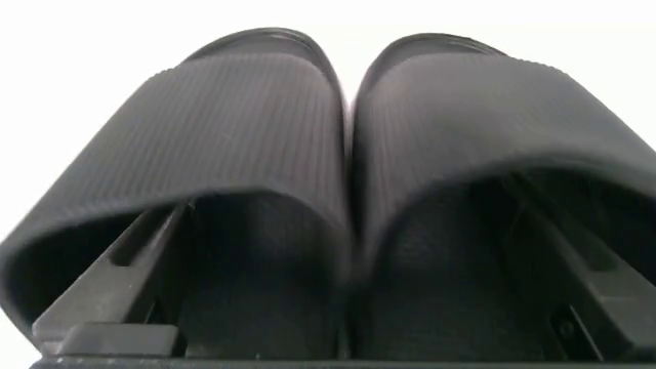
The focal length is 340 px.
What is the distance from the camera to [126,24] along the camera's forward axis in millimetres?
194

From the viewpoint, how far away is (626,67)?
0.575 ft

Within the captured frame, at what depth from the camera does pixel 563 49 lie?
0.595ft

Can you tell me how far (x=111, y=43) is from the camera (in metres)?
0.190

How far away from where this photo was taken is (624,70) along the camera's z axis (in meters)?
0.175

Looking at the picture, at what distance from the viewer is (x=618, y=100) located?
0.554 ft

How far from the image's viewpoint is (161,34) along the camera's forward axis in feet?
0.620

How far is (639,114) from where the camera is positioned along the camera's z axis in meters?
0.165
